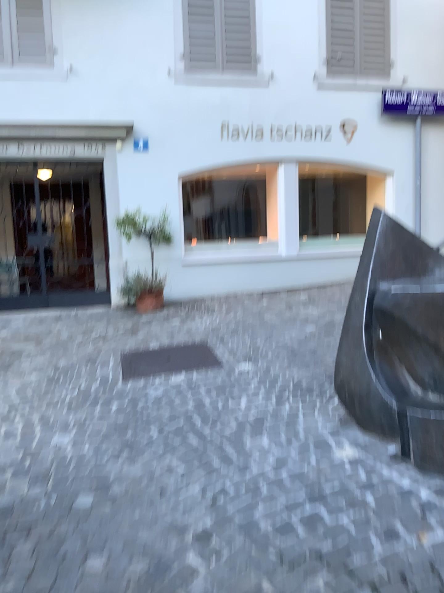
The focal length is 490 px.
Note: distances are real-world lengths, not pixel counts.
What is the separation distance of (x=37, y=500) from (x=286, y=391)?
1.68m

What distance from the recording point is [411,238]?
2.68 m

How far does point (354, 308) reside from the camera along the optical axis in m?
2.64

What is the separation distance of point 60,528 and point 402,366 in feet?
5.57

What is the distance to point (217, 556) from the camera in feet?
6.30

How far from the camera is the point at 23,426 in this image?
10.5 ft

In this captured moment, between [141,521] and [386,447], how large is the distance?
1.22 meters

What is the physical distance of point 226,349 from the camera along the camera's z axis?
171 inches

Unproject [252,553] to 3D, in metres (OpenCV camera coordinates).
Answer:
(0.12, 1.01, 1.89)

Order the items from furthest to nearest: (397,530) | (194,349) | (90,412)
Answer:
(194,349) → (90,412) → (397,530)

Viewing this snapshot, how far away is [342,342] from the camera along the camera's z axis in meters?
2.68

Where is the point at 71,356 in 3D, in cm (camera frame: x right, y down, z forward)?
(-129, 58, 427)

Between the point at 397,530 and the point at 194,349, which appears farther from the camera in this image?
the point at 194,349

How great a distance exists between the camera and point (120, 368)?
12.8ft

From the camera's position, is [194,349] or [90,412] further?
[194,349]

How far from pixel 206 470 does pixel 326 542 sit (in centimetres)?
79

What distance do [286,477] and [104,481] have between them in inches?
35.0

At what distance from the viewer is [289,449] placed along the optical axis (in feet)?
8.43

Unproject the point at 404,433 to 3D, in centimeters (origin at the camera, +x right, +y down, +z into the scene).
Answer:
(85, 66, 228)

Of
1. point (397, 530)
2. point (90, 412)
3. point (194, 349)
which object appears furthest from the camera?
point (194, 349)

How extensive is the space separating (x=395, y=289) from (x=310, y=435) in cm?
91

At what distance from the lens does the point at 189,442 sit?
275 centimetres

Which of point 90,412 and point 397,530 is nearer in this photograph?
point 397,530
